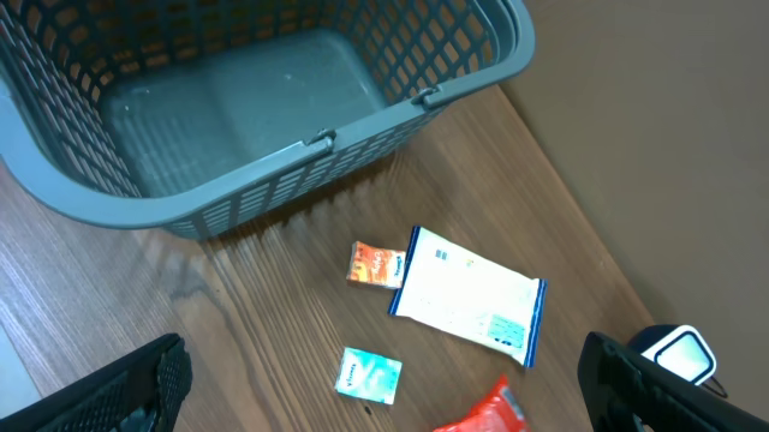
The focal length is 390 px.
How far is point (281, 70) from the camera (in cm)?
56.4
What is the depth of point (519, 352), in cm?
56.1
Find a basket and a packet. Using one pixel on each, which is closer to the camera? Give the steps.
Basket: at (194, 107), depth ≈ 50.8 cm
Packet: at (465, 295), depth ≈ 56.6 cm
Comparison: 50.8 < 56.6
Closer to the camera: basket
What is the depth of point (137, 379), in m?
0.076
